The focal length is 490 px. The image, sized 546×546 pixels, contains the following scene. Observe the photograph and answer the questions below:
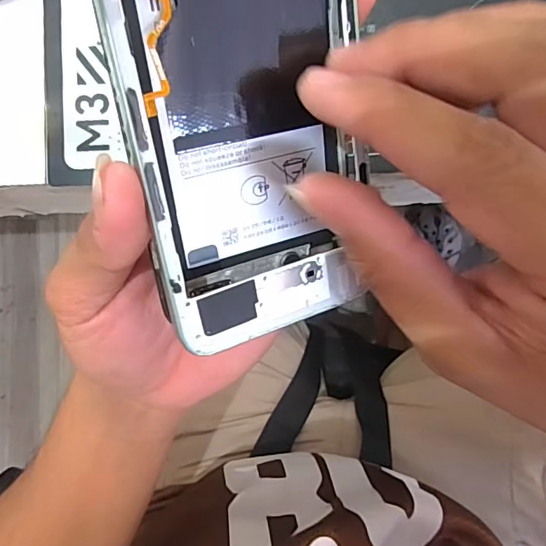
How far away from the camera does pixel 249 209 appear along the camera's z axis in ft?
0.534

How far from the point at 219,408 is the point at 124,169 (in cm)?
37.2

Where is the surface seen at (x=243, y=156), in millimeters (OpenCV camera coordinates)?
(-10, -37, 155)

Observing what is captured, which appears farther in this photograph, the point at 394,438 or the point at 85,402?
the point at 394,438

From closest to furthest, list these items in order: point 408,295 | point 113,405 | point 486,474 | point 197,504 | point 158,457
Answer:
point 408,295 → point 113,405 → point 158,457 → point 197,504 → point 486,474

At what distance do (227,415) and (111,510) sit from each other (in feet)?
0.712

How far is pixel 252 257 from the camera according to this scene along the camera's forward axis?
0.169m

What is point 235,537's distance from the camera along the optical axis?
0.308 metres

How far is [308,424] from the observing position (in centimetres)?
47.9

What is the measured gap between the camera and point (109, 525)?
10.10 inches

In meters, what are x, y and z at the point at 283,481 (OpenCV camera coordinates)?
(0.006, 0.152, 0.362)

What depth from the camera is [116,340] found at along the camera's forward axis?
0.577ft

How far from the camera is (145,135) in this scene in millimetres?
129

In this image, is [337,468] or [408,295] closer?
[408,295]

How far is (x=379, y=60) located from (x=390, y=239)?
0.047 meters

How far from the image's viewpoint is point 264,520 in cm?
32.5

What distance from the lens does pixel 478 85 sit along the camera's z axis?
0.121m

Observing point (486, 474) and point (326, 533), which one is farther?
point (486, 474)

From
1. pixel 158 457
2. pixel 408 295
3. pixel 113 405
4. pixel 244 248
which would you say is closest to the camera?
pixel 408 295

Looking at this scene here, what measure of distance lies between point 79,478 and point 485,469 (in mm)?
359

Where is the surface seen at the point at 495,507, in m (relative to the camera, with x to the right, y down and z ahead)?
(0.191, 0.203, 0.449)

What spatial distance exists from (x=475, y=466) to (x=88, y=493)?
0.348 m

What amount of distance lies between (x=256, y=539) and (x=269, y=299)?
0.215m
